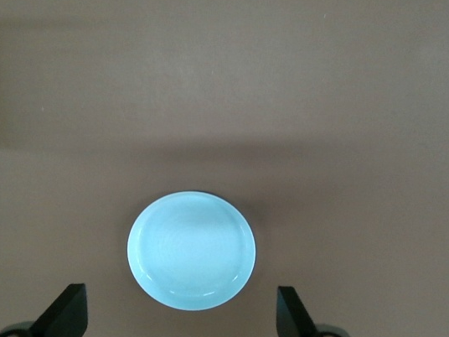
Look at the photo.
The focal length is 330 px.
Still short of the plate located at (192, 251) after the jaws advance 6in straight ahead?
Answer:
Yes.
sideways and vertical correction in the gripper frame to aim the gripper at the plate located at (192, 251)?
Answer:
Left 0.3in and down 3.4in.
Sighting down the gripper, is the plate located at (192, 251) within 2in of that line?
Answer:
No.
